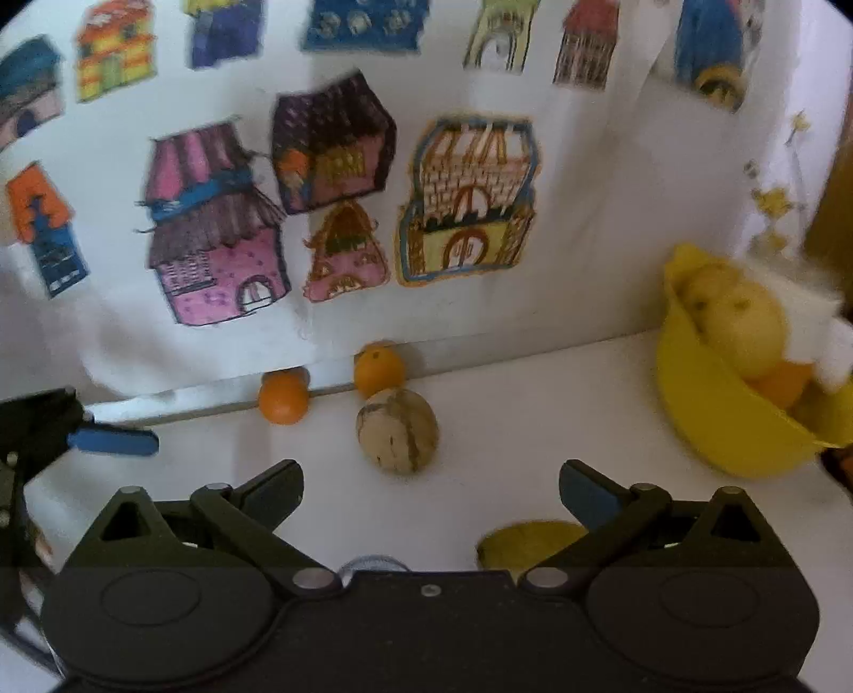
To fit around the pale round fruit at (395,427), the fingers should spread 4.8 cm.
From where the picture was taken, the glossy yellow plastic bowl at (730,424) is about 19.8 cm away.
